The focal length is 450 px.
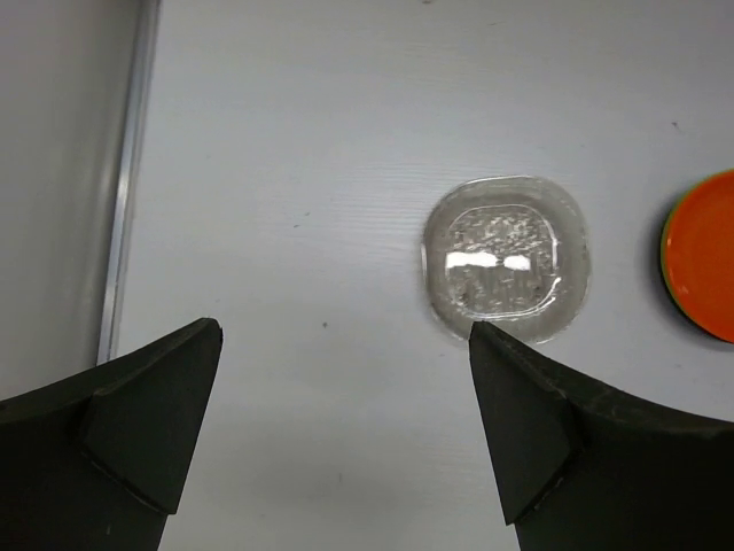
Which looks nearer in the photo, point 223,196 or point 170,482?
point 170,482

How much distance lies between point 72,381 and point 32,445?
28 mm

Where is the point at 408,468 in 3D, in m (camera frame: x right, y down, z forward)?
(0.045, 0.170, 0.404)

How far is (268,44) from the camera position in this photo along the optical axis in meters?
0.435

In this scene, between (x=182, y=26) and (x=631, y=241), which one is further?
(x=182, y=26)

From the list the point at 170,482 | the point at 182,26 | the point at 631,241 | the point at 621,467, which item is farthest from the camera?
the point at 182,26

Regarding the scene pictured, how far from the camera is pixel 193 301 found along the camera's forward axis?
1.387 feet

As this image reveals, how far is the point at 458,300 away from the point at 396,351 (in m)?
0.073

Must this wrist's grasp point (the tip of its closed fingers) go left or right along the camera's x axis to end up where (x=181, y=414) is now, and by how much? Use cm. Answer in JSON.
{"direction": "left", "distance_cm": 4.2}

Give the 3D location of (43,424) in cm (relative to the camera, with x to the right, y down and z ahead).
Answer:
(-4.9, 2.2, 6.9)

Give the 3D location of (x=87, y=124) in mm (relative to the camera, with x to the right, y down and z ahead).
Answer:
(-261, -150, 430)

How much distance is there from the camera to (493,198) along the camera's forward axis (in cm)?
41.6

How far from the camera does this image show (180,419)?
0.120 metres

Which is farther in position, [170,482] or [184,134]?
[184,134]

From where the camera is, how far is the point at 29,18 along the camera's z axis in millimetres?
355

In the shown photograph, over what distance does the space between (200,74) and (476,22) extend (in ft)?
0.892

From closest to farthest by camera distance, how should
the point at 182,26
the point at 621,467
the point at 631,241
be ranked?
1. the point at 621,467
2. the point at 631,241
3. the point at 182,26

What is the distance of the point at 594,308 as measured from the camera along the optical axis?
407mm

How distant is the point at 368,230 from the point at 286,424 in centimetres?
19.3

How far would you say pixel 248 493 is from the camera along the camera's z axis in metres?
0.409

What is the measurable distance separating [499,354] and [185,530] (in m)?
0.411

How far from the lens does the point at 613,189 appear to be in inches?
16.25

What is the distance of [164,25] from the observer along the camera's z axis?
442mm

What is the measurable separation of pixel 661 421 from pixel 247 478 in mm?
407

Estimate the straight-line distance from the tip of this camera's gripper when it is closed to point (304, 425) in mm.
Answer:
289

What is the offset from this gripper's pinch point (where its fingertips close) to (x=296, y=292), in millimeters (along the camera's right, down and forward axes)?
(-52, -5, 269)

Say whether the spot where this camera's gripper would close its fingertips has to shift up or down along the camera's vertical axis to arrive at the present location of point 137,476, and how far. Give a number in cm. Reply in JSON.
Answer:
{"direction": "down", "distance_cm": 2.6}
